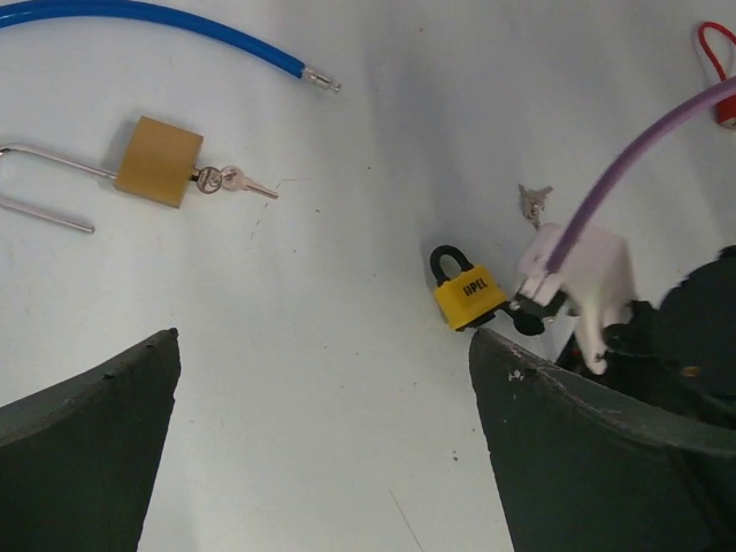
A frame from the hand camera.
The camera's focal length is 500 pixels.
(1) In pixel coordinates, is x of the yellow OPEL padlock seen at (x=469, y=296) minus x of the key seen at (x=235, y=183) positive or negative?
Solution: Positive.
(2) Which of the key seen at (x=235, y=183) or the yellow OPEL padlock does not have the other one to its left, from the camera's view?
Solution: The key.
